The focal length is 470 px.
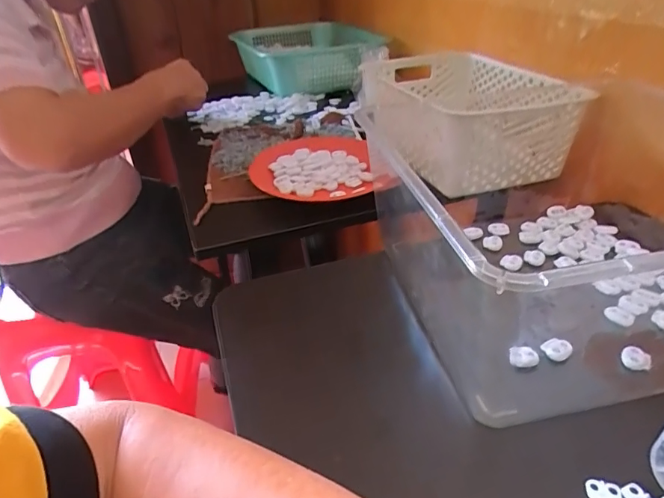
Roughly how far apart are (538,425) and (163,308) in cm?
64.1

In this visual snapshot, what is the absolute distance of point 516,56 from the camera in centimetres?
97.9

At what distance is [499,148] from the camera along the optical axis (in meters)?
0.562

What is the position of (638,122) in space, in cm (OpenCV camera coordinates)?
(32.8, -13.5, 50.2)

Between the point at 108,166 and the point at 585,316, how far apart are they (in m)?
0.738

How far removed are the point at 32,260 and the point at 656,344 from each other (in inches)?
31.69

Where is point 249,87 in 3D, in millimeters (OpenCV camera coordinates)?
(-174, -338, 988)

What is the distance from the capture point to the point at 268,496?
21.6 centimetres

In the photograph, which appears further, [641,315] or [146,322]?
[146,322]

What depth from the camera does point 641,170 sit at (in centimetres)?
55.1

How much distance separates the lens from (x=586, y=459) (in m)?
0.308

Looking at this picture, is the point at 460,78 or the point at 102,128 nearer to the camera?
the point at 102,128

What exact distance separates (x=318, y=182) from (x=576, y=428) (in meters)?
0.422

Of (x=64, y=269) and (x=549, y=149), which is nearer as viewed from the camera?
(x=549, y=149)

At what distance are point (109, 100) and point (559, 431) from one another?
0.640m

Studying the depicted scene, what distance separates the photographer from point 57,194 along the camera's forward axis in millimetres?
738

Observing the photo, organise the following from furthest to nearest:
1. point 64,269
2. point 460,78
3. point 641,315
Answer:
point 460,78 → point 64,269 → point 641,315

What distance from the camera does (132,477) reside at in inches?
9.16

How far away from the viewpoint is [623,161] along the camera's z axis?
541mm

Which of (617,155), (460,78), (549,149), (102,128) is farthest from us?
(460,78)

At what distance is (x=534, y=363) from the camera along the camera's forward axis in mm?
359

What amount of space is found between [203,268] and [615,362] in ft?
2.276

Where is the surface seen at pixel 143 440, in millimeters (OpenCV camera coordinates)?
(-100, 101, 249)
